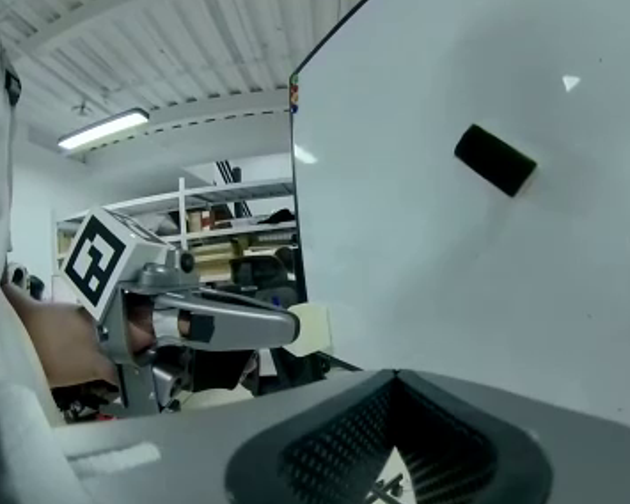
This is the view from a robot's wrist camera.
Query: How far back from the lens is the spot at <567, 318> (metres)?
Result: 0.227
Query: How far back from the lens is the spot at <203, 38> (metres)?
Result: 1.942
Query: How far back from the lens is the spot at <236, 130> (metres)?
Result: 3.393
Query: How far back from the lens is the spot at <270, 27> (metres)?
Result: 1.871
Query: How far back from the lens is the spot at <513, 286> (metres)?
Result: 0.288
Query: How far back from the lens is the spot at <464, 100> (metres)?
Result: 0.323
